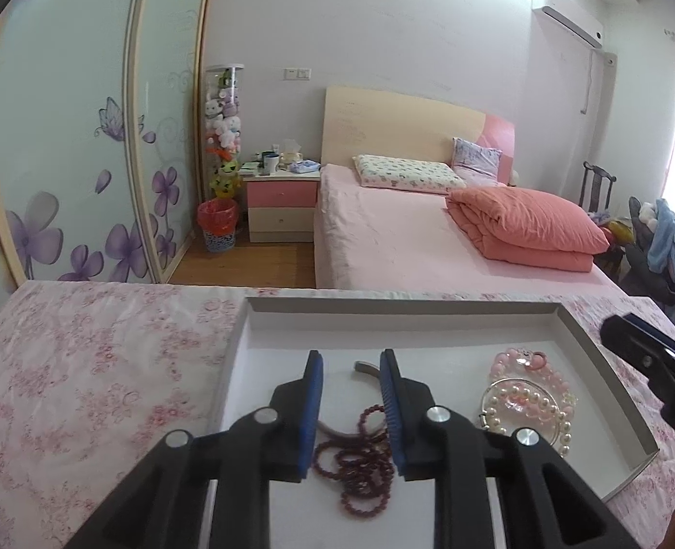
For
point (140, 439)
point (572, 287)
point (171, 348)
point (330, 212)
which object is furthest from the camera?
point (330, 212)

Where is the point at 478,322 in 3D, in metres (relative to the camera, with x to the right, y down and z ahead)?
(0.133, 0.045, 0.257)

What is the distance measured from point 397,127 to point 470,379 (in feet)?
6.498

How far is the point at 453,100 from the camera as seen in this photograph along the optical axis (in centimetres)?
179.8

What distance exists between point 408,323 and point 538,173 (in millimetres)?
2743

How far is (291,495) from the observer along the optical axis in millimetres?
135

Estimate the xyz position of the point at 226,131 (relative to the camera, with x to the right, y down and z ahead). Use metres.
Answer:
(-0.706, -0.904, 1.627)

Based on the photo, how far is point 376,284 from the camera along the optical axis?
87.1cm

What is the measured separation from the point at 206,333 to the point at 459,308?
22.9 centimetres

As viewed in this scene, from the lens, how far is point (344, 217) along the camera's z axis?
1261 millimetres

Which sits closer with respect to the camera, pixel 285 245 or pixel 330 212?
pixel 330 212

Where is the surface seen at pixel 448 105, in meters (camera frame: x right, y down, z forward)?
(0.771, -1.217, 1.769)

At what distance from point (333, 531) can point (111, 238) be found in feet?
4.318

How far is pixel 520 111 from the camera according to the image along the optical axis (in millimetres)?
1829

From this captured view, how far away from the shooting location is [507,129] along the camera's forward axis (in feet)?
6.083

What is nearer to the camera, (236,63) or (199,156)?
(236,63)

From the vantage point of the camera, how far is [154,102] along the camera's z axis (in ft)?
3.656

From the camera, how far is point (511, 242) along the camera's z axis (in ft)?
3.227

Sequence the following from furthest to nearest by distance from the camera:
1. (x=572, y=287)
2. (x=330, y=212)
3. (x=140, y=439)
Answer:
(x=330, y=212) > (x=572, y=287) > (x=140, y=439)

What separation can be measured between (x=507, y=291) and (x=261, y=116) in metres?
1.822

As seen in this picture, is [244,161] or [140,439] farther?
[244,161]

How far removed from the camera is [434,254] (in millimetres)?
1053

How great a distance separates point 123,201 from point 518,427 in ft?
4.816
